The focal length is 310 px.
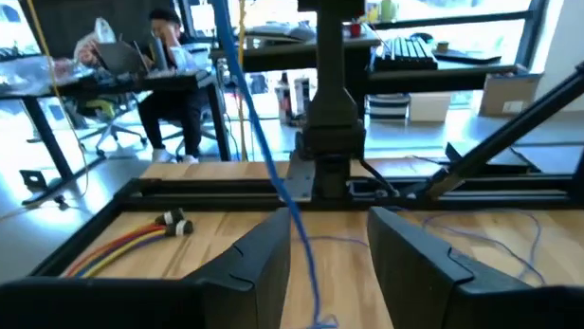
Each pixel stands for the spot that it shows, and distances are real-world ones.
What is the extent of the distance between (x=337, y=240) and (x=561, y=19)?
10.494ft

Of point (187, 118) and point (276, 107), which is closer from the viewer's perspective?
point (187, 118)

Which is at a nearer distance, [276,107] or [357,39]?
[357,39]

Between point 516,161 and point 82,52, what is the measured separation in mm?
2654

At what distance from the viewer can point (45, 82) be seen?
1.949 m

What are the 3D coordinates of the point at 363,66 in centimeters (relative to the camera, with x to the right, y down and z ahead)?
(18.3, -24.9, 78.3)

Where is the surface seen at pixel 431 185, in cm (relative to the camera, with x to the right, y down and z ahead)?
(20.6, 3.1, 44.9)

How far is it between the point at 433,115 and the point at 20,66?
3264 millimetres

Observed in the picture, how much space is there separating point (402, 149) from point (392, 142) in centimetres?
14.7

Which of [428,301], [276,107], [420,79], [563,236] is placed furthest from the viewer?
[276,107]

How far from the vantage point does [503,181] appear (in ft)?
1.569

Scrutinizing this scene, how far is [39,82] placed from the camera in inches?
77.03

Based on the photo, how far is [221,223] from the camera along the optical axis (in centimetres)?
47.6

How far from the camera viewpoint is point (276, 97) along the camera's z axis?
330.9 centimetres

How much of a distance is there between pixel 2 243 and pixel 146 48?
153.1 centimetres

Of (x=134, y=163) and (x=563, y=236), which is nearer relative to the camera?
(x=563, y=236)

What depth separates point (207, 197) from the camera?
0.519 m

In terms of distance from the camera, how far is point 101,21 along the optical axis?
217.3 cm

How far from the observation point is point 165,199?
0.521 m

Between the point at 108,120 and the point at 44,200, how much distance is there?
1.044 metres

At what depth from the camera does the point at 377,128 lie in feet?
9.402

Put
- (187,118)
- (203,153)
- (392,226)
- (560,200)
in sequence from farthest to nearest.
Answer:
(203,153) > (187,118) > (560,200) > (392,226)

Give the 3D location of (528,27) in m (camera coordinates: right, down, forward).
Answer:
(2.078, -1.199, 2.668)
